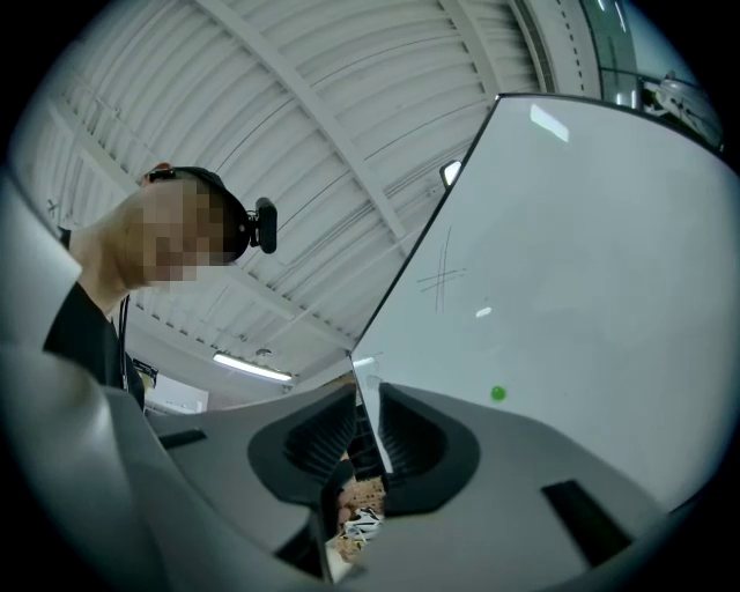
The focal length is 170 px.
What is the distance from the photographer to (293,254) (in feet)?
5.377

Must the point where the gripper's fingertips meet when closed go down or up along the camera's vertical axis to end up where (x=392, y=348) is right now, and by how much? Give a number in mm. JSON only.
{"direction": "down", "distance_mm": 135}

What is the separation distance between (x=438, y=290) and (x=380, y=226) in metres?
1.435

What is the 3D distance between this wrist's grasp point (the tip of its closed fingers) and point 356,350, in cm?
74.4

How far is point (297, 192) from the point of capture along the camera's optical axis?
128.0 cm

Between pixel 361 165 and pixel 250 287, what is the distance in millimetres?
1547

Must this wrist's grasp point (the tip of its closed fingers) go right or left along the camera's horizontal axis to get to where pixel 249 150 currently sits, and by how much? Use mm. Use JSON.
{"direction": "left", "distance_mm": 901}

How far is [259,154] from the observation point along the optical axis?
38.84 inches

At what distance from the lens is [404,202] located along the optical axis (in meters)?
1.584

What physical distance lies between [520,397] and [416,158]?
179.1 cm

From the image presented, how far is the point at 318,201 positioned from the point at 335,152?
1.432ft

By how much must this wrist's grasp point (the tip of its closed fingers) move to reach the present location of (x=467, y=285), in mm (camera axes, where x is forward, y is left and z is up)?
(270, -236, 75)

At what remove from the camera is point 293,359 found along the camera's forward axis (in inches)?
111.75

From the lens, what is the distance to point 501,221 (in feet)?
1.022

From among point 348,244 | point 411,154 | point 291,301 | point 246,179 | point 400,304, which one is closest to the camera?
point 400,304

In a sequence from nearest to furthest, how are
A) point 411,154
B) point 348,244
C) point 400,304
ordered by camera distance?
1. point 400,304
2. point 411,154
3. point 348,244

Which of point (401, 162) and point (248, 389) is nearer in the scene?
point (401, 162)

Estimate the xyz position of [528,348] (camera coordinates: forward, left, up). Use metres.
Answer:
(0.245, -0.288, -0.098)

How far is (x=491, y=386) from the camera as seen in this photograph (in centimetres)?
29.0

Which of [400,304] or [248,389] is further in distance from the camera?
[248,389]

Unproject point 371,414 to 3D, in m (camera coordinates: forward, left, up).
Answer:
(0.639, -0.009, -0.495)

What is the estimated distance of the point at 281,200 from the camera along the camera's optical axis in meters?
1.284

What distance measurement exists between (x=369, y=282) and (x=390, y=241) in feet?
1.915

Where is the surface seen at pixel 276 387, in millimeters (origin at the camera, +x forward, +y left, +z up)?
(3350, 2054, -2075)

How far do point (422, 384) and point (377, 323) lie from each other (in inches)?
11.92

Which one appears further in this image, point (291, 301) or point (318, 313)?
point (318, 313)

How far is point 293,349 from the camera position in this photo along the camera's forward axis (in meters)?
2.650
